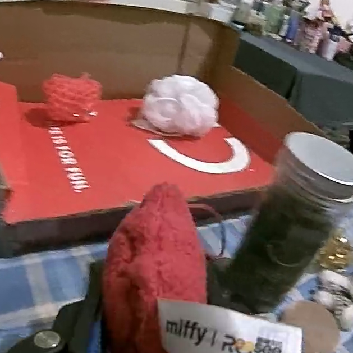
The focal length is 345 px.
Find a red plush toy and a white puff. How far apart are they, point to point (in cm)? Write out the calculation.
Red plush toy: at (155, 288), depth: about 8.3 cm
White puff: at (181, 105), depth: about 40.9 cm
Difference across the image: about 13.0 cm
Depth difference = 40.9 - 8.3 = 32.6 cm
Total distance = sqrt(difference across the image^2 + depth difference^2) = sqrt(13.0^2 + 32.6^2) = 35.1 cm
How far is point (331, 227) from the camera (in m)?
0.193
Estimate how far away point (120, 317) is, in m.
0.086
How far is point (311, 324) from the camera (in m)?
0.232
